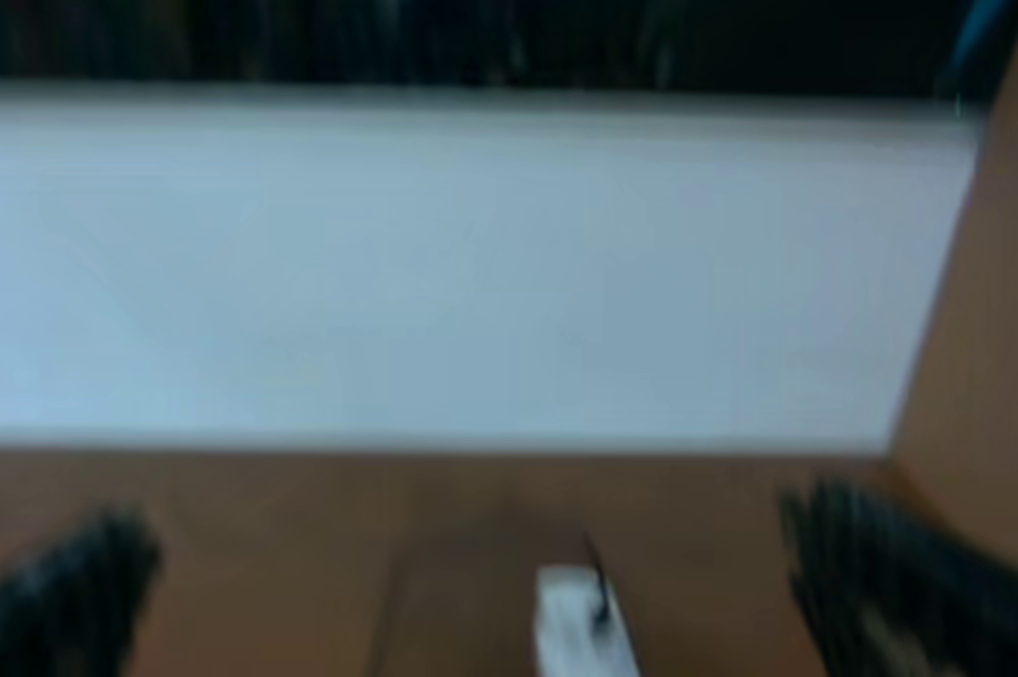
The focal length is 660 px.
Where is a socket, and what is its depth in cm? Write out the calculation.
Pixel: (572, 627)
Endpoints: (534, 620), (623, 620)
Span in pixels = 623 - 534 = 89 px
True span ≈ 7.1 cm
Depth = focal length · true span / span in pixels = 660 · 7.1 / 89 = 52.7 cm
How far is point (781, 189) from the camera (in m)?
0.625
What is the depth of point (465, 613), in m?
0.562
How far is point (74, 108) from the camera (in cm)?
58.6
